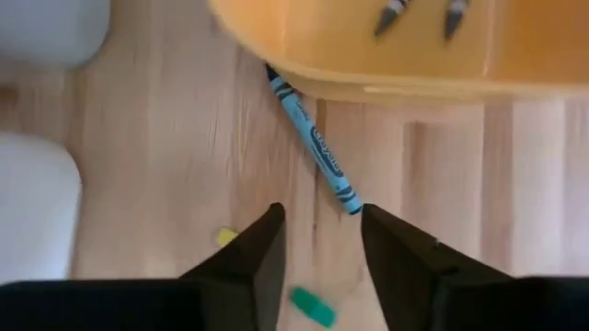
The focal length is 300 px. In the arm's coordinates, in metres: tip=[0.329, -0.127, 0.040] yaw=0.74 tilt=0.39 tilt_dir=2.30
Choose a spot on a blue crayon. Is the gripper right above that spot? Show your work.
Blue crayon: at (315, 153)
Spot straight below the gripper: (320, 203)
Offset right in the picture ≈ -0.003 m
Offset up in the picture ≈ 0.026 m
Picture right, in the arm's axes = (cos(yaw), sin(yaw)) = (cos(0.74), sin(0.74)) = (0.738, 0.674)
Picture up, in the arm's axes = (-sin(yaw), cos(yaw)) = (-0.674, 0.738)
Move = offset right × picture right + offset up × picture up = -0.003 × (0.738, 0.674) + 0.026 × (-0.674, 0.738) = (-0.020, 0.017) m
New position = tip + move = (0.329, -0.127) + (-0.020, 0.017) = (0.309, -0.110) m
Length of the move = √((-0.020)² + 0.017²) = 0.026 m
Lined up (within 0.02 m)? 0.026 ≥ 0.02, so no
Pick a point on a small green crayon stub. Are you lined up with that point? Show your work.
Small green crayon stub: at (310, 306)
Spot straight below the gripper: (320, 203)
Offset right in the picture ≈ -0.005 m
Offset up in the picture ≈ -0.053 m
Picture right, in the arm's axes = (cos(yaw), sin(yaw)) = (cos(0.74), sin(0.74)) = (0.738, 0.674)
Picture up, in the arm's axes = (-sin(yaw), cos(yaw)) = (-0.674, 0.738)
Move = offset right × picture right + offset up × picture up = -0.005 × (0.738, 0.674) + (-0.053) × (-0.674, 0.738) = (0.032, -0.042) m
New position = tip + move = (0.329, -0.127) + (0.032, -0.042) = (0.361, -0.169) m
Length of the move = √(0.032² + (-0.042)²) = 0.053 m
Lined up (within 0.02 m)? 0.053 ≥ 0.02, so no
